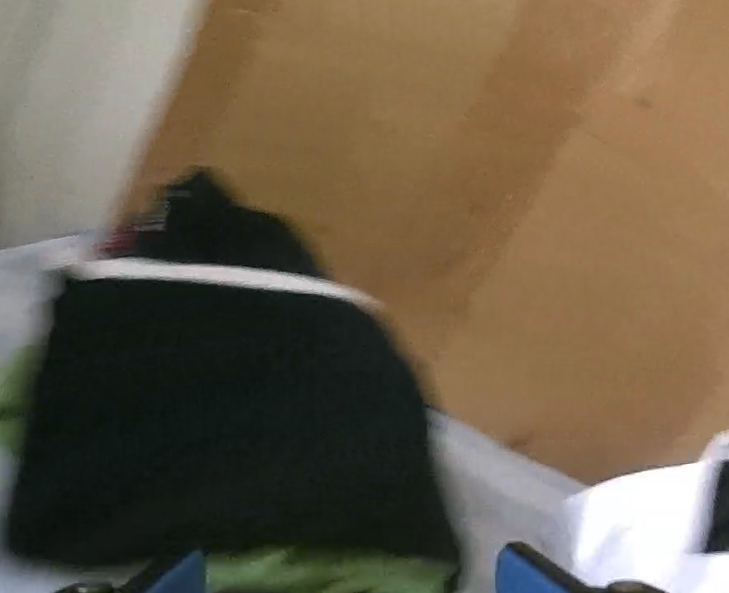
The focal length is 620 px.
Relative to the camera, point (331, 149) sits at a depth of 49.9 cm.
Looking at point (50, 339) and point (274, 564), what sits nearer the lens is point (274, 564).
distance from point (620, 222) to point (568, 435) is roughly 20.1 cm
Straight-line distance, point (631, 313) to point (50, 339): 46.1 cm.
Point (631, 313) has a depth from the camera of 52.0 cm.
